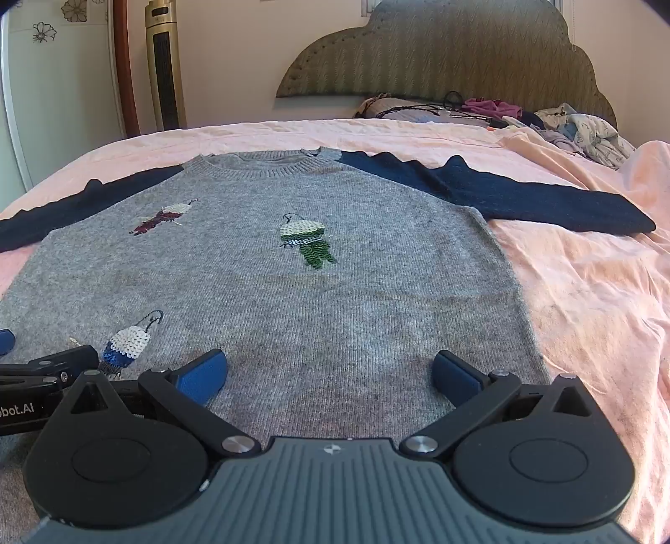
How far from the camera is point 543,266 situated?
0.639 feet

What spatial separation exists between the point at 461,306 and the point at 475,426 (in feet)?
0.383

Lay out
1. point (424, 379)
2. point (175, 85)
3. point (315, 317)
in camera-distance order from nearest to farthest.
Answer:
point (424, 379) → point (315, 317) → point (175, 85)

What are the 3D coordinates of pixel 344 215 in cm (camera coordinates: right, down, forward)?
(1.3, -5.2, 25.5)

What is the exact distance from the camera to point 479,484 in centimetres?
4.0

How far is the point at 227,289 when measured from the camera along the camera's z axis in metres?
0.181

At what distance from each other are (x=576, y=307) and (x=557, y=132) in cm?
111.8

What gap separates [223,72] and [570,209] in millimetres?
1400

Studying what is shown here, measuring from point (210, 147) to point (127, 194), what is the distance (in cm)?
19.6

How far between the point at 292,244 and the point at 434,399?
143mm

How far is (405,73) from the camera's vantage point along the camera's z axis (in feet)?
3.768

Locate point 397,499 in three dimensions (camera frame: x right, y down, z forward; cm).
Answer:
(1.1, 3.5, 4.0)

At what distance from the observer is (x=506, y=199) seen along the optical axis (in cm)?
27.5

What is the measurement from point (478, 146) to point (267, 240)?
1.427ft

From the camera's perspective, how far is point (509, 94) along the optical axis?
118.5 centimetres

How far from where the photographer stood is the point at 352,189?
0.970 ft

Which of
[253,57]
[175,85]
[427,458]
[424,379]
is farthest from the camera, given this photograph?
[253,57]

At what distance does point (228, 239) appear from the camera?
22.5 centimetres

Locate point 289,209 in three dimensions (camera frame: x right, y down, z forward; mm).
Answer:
(-34, -60, 264)

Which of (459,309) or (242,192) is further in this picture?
(242,192)

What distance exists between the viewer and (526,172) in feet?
1.220

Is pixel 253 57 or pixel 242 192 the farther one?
pixel 253 57
